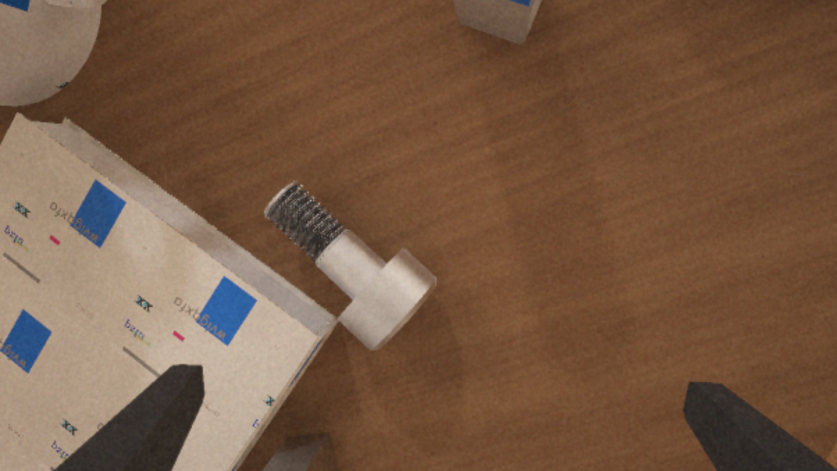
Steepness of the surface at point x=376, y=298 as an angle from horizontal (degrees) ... 9°
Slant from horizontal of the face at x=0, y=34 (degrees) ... 88°
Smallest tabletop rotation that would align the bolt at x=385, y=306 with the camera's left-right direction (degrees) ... 42°
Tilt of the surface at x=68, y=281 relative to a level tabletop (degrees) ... 0°
